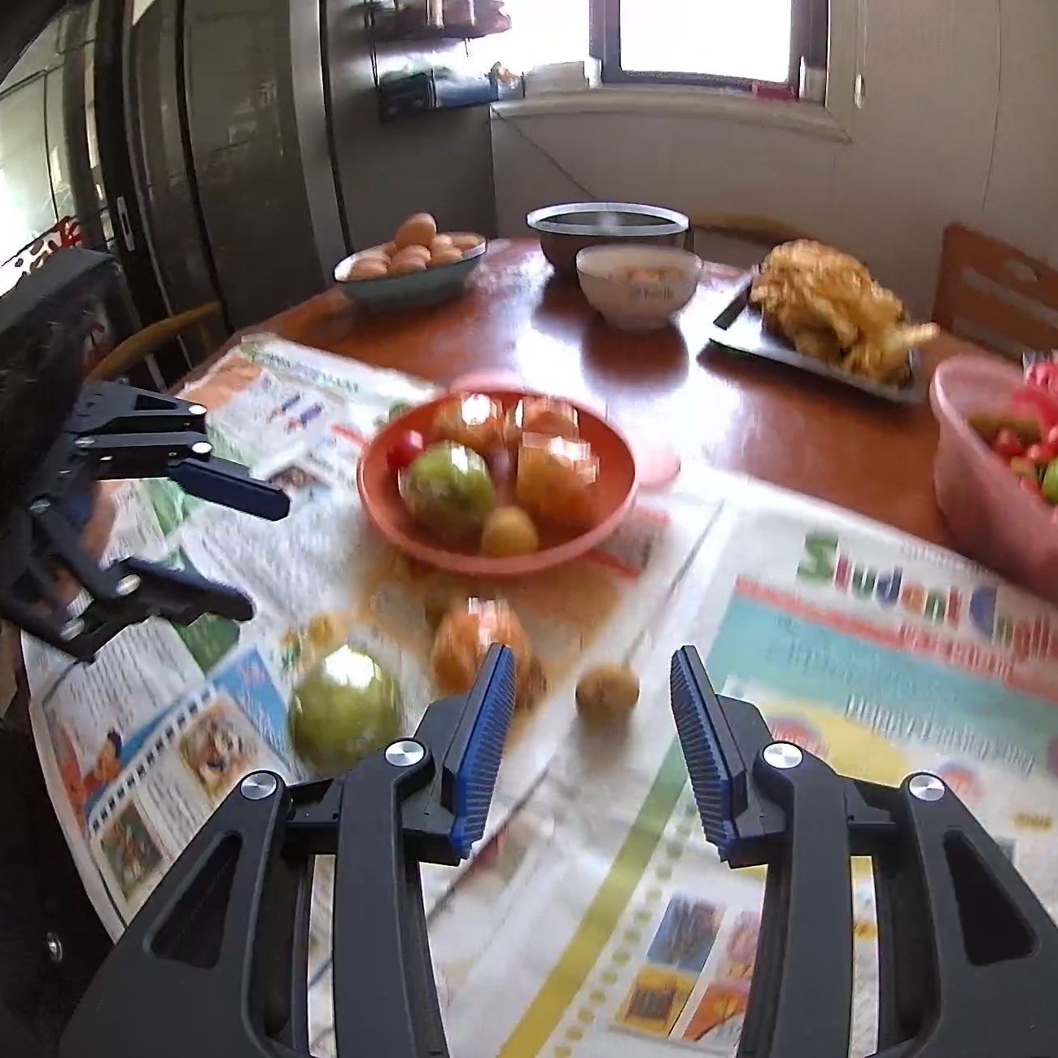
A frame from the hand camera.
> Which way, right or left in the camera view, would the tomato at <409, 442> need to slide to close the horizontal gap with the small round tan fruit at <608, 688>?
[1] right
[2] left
[1]
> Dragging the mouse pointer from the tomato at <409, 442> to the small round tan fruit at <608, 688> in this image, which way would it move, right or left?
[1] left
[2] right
[2]
